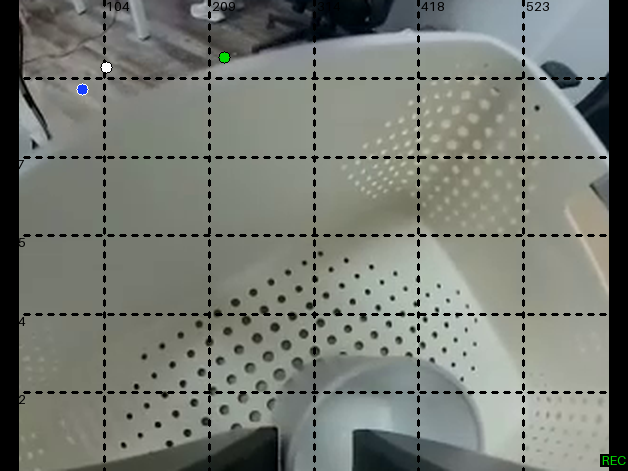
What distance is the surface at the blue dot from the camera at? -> about 1.17 meters
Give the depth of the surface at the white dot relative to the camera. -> about 1.28 meters
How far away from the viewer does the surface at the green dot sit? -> about 1.43 meters
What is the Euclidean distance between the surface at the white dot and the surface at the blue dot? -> about 0.20 meters
